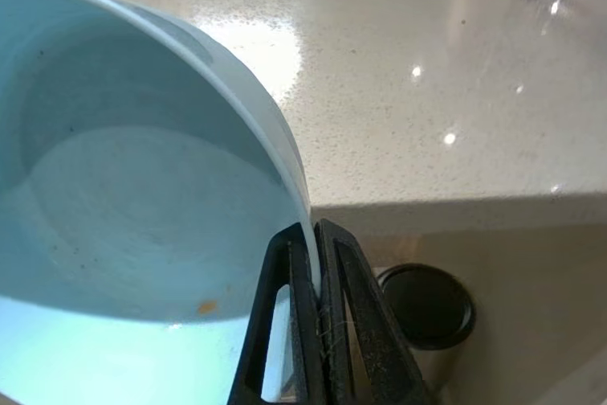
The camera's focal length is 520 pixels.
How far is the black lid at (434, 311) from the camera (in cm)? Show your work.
Physical span ≈ 18.7 cm
Endpoints: (411, 263), (452, 347)
Span in the image = √((452 − 411)² + (347 − 263)²) = 93 px
Distance from the camera = focal length × physical span / span in the image = 520 × 18.7 / 93 = 104.6 cm
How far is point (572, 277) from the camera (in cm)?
72.8
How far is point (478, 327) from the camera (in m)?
1.006
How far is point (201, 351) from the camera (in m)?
0.175
